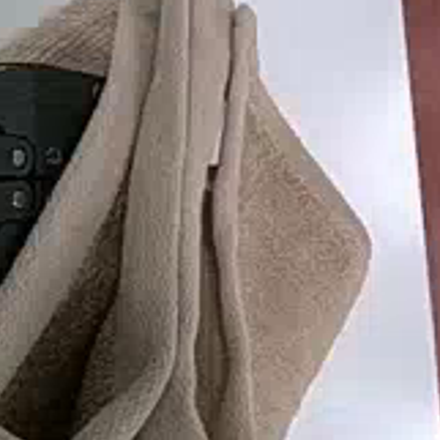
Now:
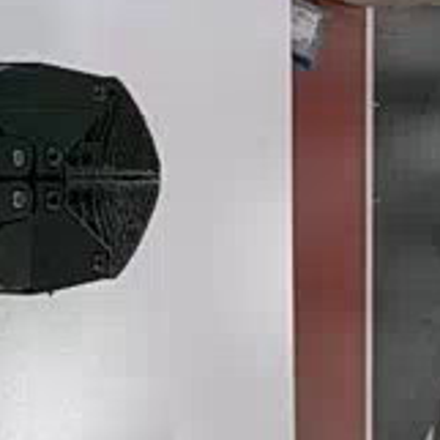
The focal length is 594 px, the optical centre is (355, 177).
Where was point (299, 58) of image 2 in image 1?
out of view
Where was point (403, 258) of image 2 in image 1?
out of view
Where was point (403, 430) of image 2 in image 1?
out of view
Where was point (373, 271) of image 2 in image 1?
out of view
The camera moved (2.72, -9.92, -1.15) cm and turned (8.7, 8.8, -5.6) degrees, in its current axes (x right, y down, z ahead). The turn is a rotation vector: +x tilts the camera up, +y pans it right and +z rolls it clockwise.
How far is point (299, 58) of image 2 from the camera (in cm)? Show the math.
Match in image 1: out of view, so can't triangulate
Depth by eye ~ 207.5 cm
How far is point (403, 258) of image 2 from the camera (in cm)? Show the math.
Match in image 1: out of view, so can't triangulate
Depth by eye ~ 389.6 cm
